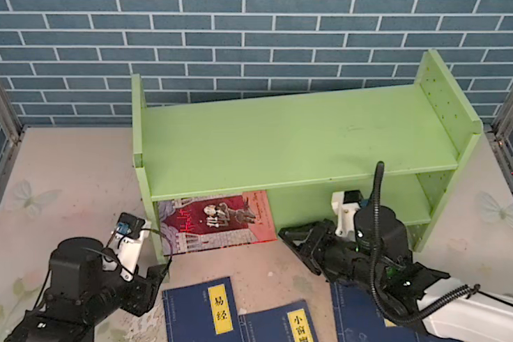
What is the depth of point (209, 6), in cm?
103.8
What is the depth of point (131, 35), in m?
1.091
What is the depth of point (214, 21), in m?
1.064
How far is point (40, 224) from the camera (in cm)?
110.1
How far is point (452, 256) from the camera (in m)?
1.020
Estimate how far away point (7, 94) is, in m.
1.209
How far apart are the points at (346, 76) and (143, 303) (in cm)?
70.6
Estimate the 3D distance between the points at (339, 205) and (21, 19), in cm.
75.1
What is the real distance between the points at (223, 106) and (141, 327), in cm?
42.4
